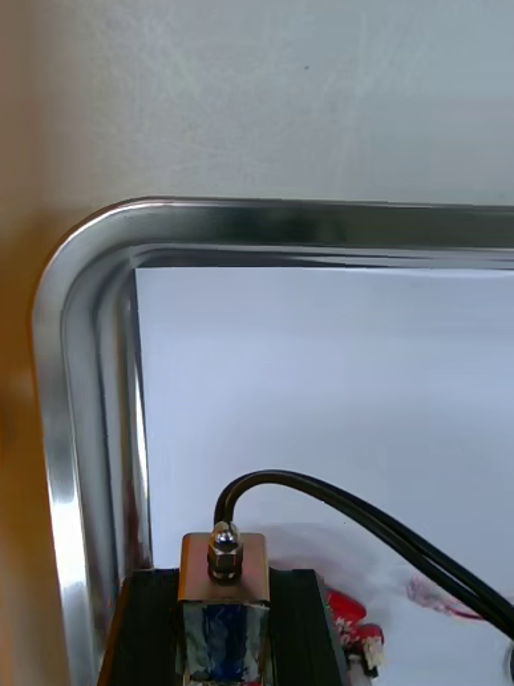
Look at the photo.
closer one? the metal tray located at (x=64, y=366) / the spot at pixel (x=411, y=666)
metal tray located at (x=64, y=366)
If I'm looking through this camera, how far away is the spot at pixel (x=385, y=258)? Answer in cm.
17.0
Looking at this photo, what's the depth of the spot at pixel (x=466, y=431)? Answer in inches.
7.7
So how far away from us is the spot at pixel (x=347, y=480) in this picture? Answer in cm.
20.1
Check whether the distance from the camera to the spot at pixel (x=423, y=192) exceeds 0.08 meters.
Yes
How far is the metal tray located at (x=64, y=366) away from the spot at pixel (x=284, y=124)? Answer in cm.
9.8
